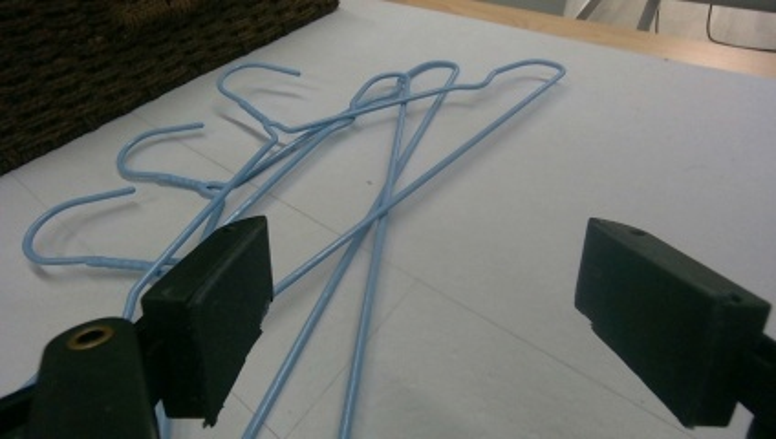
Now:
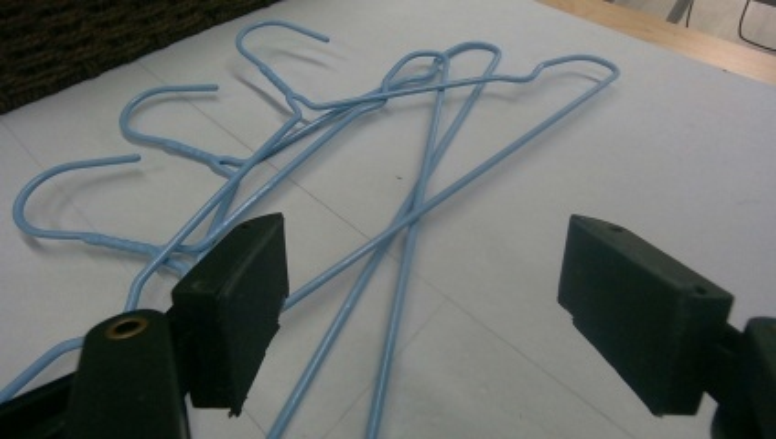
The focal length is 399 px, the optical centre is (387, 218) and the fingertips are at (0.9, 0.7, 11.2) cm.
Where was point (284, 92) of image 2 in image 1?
[261, 120]
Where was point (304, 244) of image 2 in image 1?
[284, 246]
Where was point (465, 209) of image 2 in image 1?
[431, 201]
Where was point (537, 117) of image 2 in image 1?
[493, 118]
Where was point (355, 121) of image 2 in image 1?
[327, 139]
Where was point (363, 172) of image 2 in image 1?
[336, 181]
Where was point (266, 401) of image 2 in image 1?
[252, 385]
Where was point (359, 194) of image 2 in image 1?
[333, 200]
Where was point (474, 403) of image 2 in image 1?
[448, 368]
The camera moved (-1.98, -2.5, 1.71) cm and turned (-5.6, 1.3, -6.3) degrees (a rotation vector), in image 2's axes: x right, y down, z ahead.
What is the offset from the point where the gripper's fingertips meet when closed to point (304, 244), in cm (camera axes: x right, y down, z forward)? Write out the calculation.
Match in image 1: (284, 246)
Lens distortion: small
With the camera's turn undone = (284, 246) rotated by (5.6, -1.3, 6.3) degrees = (274, 195)
Disparity in y = 195 - 244 = -49 px
Pixels from centre = 195 - 218 = -23 px
Depth = (focal length * move down - pixels from centre * move ahead) / disparity = (399 * (-2.5) - (-23) * 1.71) / (-49) = (-997.5 - (-39.33)) / (-49) = -958.17 / (-49) = 19.6 cm
Right of the camera = (x - centre x) * depth / focal length = (304 - 387) * 19.6 / 399 = -4.1 cm
Down from the camera = (y - centre y) * depth / focal length = (244 - 218) * 19.6 / 399 = 1.3 cm
From the fingertips = (right, down, depth) - fingertips = (-4.1, 1.3, 19.6) - (0.9, 0.7, 11.2) = (-5.0, 0.6, 8.4) cm
Between the fingers? no
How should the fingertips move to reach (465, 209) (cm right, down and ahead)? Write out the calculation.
Match in image 1: (431, 201)
Lens distortion: small
With the camera's turn undone = (431, 201) rotated by (5.6, -1.3, 6.3) degrees = (426, 166)
Disparity in y = 166 - 209 = -43 px
Pixels from centre = 166 - 218 = -52 px
Depth = (focal length * move down - pixels from centre * move ahead) / disparity = (399 * (-2.5) - (-52) * 1.71) / (-43) = (-997.5 - (-88.92)) / (-43) = -908.58 / (-43) = 21.1 cm
Right of the camera = (x - centre x) * depth / focal length = (465 - 387) * 21.1 / 399 = 4.1 cm
Down from the camera = (y - centre y) * depth / focal length = (209 - 218) * 21.1 / 399 = -0.5 cm
From the fingertips = (right, down, depth) - fingertips = (4.1, -0.5, 21.1) - (0.9, 0.7, 11.2) = (3.2, -1.2, 9.9) cm
Between the fingers? no
